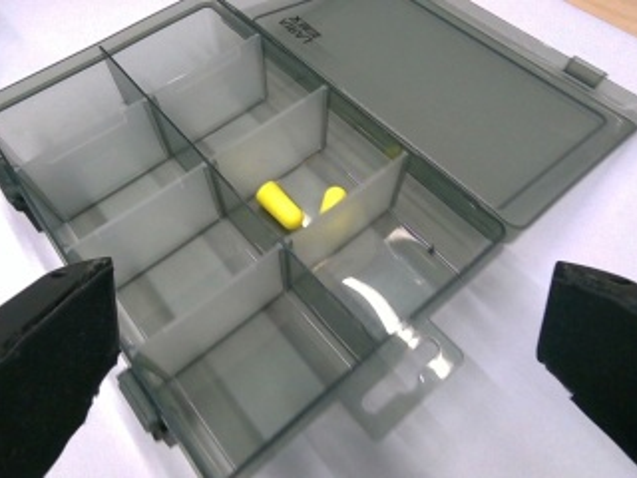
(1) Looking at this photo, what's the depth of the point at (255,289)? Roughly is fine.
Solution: Close to 0.16 m.
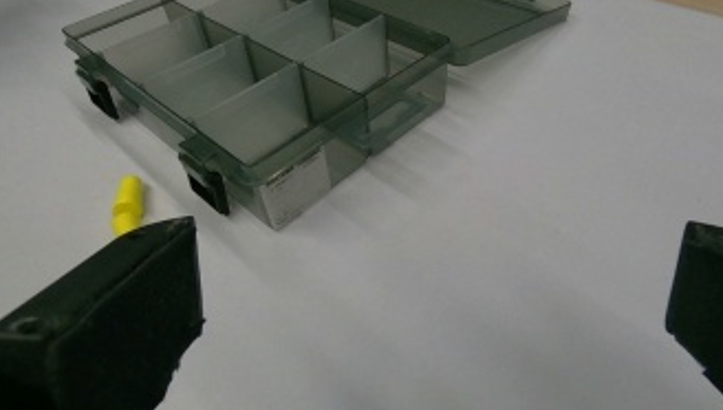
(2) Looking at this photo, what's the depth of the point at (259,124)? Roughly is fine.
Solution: Close to 0.24 m.
